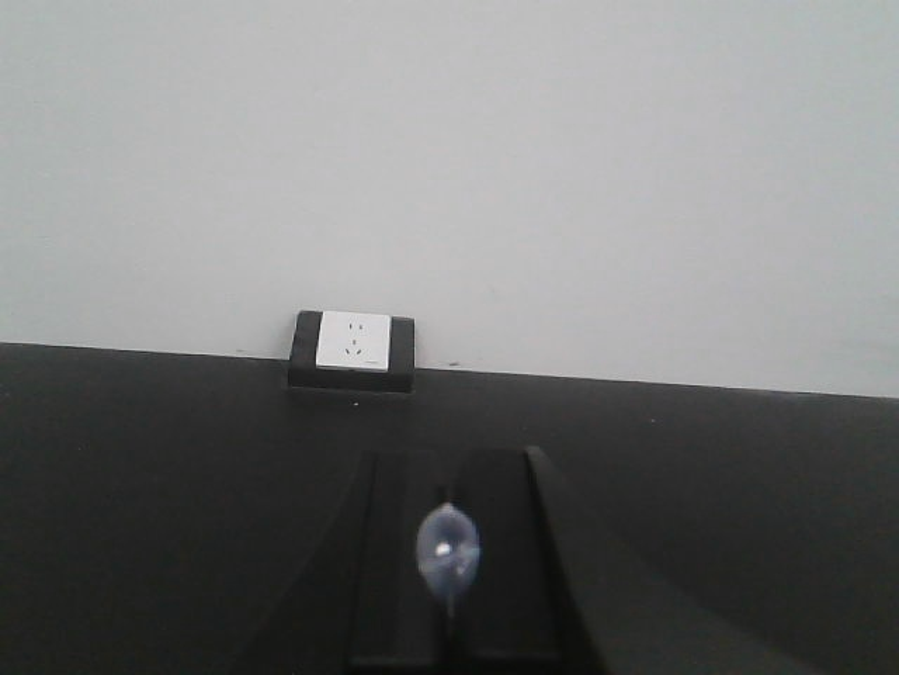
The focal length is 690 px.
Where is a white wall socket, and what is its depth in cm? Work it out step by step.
Location: (354, 341)
Edges: (320, 339), (390, 344)
Size in the image = √((390 − 320)² + (344 − 339)²) = 70 px
True size ≈ 8.4 cm
Depth = focal length × true size / size in the image = 690 × 8.4 / 70 = 82.8 cm
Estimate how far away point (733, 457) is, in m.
0.73
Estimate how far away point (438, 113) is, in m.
0.82
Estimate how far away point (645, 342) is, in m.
0.91
